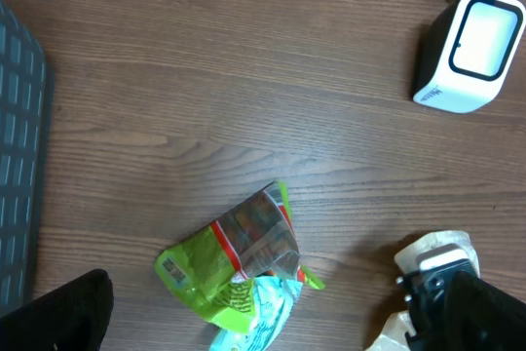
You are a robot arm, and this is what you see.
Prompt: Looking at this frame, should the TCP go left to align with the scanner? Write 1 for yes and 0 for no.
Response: 0

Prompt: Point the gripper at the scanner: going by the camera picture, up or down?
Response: up

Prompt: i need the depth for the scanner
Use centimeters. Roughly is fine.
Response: 37 cm

